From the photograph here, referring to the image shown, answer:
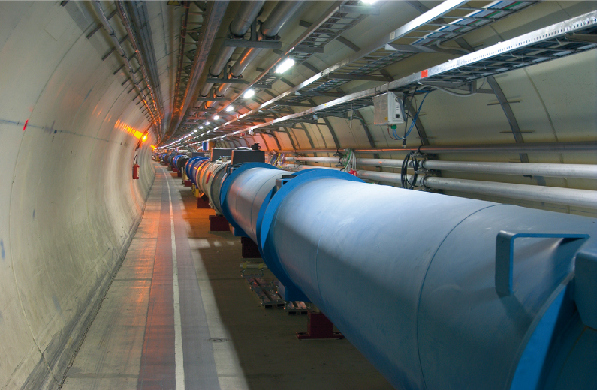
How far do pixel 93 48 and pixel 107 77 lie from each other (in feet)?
4.33

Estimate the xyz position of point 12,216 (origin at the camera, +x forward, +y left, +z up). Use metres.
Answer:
(3.43, 2.24, -0.17)

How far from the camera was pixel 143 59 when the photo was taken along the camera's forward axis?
629 cm

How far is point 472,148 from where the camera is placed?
23.7ft

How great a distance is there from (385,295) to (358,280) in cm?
28

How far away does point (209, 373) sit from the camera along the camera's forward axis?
4.05 metres

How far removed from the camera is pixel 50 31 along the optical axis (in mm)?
3117

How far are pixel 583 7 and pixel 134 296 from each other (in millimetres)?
6547

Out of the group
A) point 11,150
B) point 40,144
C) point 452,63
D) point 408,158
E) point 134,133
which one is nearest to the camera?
point 11,150

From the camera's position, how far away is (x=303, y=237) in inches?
124

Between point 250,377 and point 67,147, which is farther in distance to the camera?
point 67,147

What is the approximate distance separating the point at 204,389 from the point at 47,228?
2.26 m

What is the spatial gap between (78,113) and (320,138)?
34.6 ft

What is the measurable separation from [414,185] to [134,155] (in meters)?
9.32

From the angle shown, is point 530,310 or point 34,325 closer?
point 530,310

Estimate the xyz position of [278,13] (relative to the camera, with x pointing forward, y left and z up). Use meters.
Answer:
(6.07, 0.27, 2.52)

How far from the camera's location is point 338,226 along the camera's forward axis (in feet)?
8.87

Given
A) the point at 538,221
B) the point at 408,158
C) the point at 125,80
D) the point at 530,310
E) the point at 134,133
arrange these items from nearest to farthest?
1. the point at 530,310
2. the point at 538,221
3. the point at 125,80
4. the point at 408,158
5. the point at 134,133

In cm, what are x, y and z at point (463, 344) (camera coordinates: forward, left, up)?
(149, -56, -51)

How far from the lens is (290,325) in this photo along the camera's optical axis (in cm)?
532

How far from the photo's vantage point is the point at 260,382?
3969 millimetres

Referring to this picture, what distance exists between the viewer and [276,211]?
4.10 m

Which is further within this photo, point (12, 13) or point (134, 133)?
point (134, 133)
